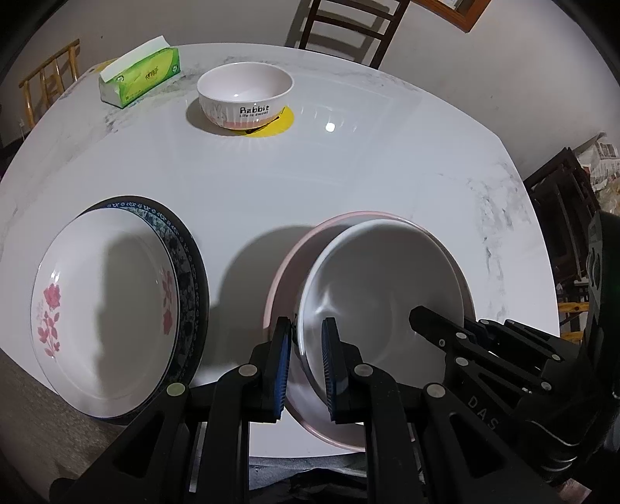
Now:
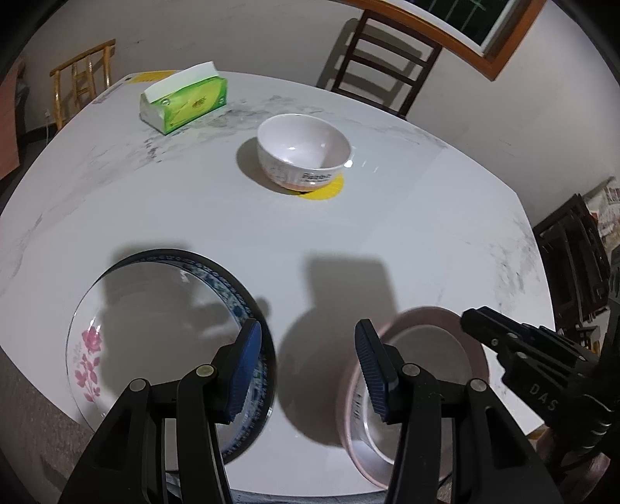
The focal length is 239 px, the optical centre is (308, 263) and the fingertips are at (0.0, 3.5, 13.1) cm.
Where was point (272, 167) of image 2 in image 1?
[211, 109]
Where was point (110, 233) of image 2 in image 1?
[72, 201]
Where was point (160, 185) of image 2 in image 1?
[116, 150]
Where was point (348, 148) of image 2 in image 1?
[289, 80]
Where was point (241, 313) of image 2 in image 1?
[176, 244]
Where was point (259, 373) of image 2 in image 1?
[193, 304]
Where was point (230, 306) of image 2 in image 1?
[167, 240]
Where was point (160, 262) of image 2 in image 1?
[104, 208]
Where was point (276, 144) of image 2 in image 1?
[218, 91]
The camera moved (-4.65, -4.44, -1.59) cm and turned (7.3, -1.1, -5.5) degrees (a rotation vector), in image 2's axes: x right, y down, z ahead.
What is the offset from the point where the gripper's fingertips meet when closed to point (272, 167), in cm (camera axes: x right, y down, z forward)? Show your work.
Match in image 1: (211, 109)
Lens distortion: too large to triangulate
Depth by eye: about 23.9 cm
Right of the camera: about -3.9 cm
Down from the camera: about -10.3 cm
Offset = (right, down, depth) - fingertips = (-3.9, -10.3, 23.9) - (0.0, 3.5, 13.1) = (-3.9, -13.8, 10.8) cm
Between the fingers? no
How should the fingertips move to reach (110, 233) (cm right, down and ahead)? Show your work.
Match in image 1: (72, 201)
Lens distortion: too large to triangulate
Depth by eye: about 20.5 cm
Right of the camera: about -23.1 cm
Down from the camera: about -3.5 cm
Offset = (right, down, depth) - fingertips = (-23.1, -3.5, 20.5) - (0.0, 3.5, 13.1) = (-23.1, -7.0, 7.4) cm
Between the fingers? no
